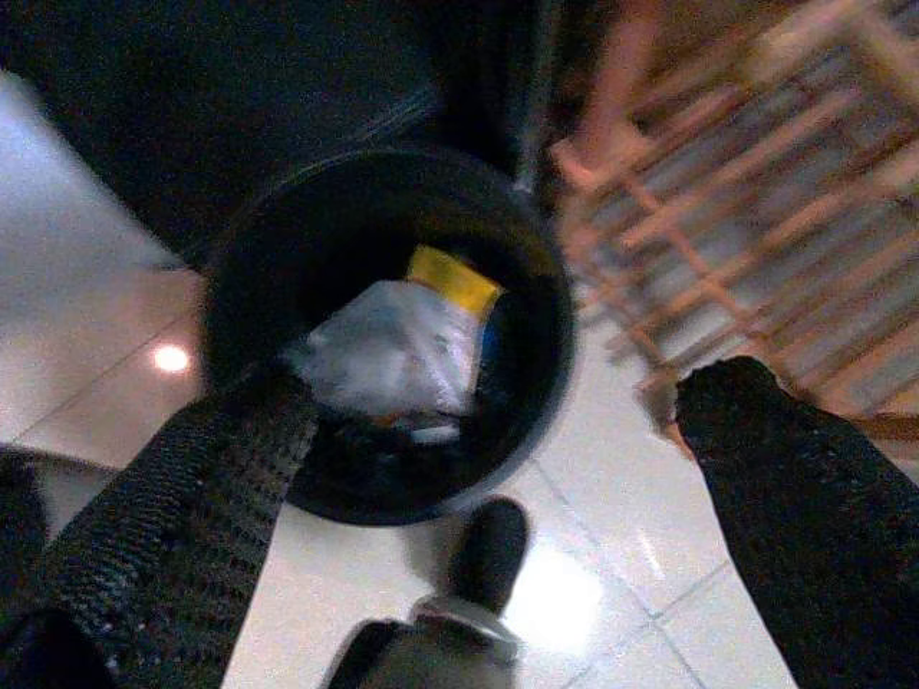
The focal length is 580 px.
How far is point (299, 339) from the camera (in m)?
0.519
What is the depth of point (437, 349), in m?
0.503
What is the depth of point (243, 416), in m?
0.078
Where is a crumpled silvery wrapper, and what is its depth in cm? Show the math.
Pixel: (385, 352)
Opposite edges: (289, 348), (480, 348)
Apparent span = 480 - 289 = 191 px
Real span ≈ 16.9 cm
Distance from the camera = focal length * real span / apparent span = 580 * 16.9 / 191 = 51.3 cm
